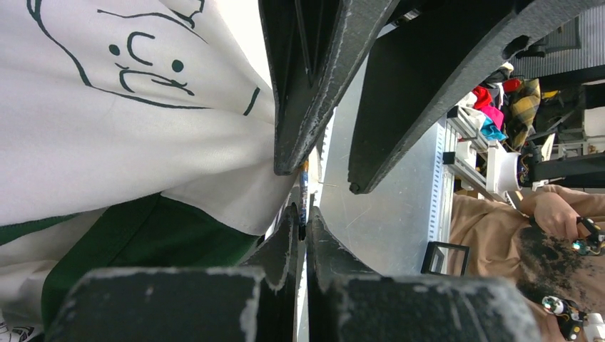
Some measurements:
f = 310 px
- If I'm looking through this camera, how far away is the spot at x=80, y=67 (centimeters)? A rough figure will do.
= 19
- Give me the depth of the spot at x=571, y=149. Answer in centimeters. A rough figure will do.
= 399
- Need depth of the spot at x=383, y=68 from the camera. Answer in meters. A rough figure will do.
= 0.14
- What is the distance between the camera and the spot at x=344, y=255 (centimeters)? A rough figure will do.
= 8
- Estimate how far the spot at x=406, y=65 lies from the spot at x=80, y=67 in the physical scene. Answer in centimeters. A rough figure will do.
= 19
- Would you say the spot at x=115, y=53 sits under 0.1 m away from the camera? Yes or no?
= no
